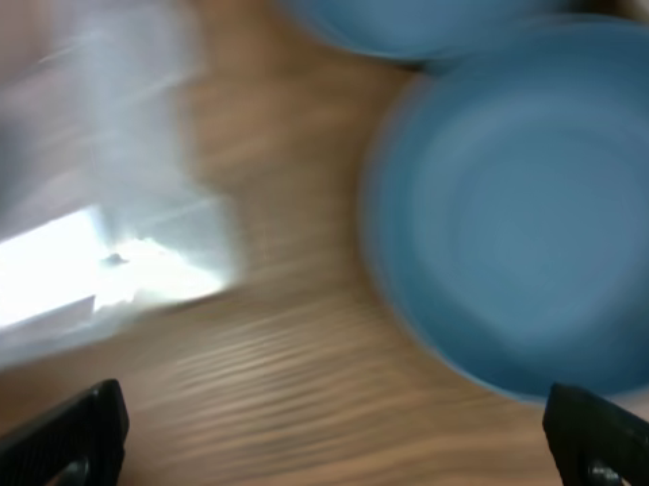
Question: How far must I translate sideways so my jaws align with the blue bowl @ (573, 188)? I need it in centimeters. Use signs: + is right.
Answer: 13.8

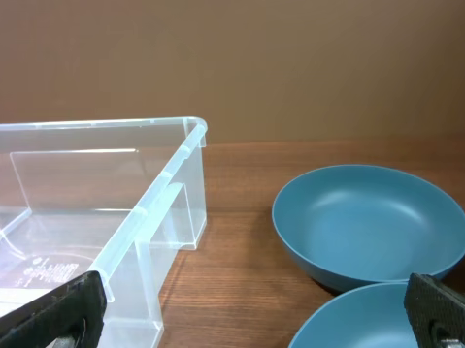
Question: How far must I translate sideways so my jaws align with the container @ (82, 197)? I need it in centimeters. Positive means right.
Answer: -25.9

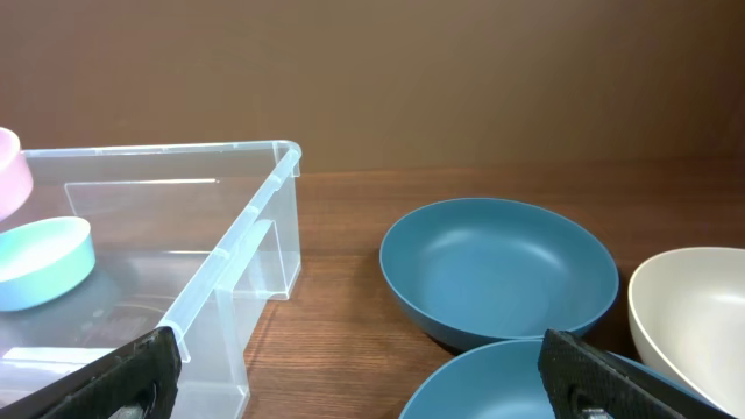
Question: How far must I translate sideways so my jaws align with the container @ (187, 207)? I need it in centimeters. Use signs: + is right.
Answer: -20.2

